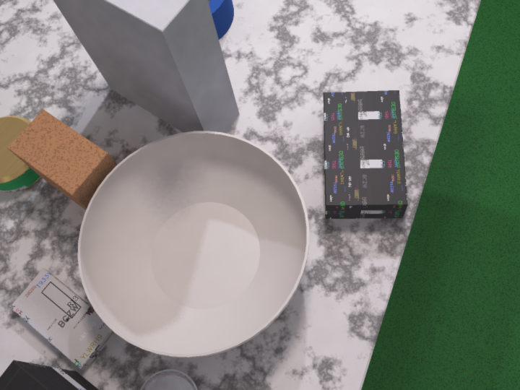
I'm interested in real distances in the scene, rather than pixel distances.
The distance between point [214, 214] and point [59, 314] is 18.7 centimeters.
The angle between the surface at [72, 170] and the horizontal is 0 deg.
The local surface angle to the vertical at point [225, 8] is 0 deg.
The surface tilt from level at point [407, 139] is 0 deg.
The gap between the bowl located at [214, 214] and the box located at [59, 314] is 2.8 centimeters.
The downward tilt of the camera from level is 67 deg.
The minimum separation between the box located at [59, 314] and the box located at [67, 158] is 7.5 centimeters.
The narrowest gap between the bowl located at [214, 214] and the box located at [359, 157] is 2.7 centimeters.
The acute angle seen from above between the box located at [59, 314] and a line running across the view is 37 deg.
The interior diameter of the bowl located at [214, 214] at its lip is 21.5 centimeters.
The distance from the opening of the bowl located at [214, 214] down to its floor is 6.4 centimeters.
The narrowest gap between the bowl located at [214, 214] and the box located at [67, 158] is 0.7 centimeters.
